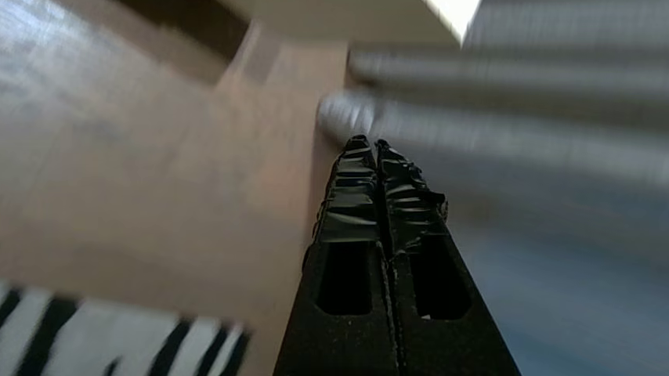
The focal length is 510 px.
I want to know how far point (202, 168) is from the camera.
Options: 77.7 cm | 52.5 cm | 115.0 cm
77.7 cm
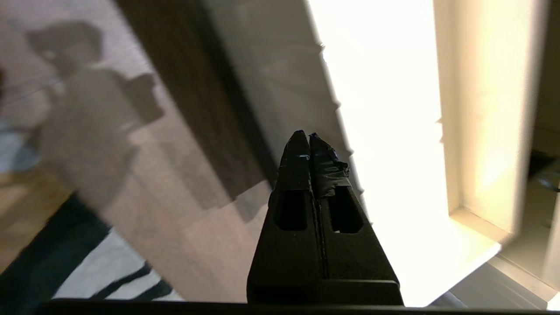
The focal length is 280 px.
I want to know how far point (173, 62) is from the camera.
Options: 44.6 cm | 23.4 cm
44.6 cm
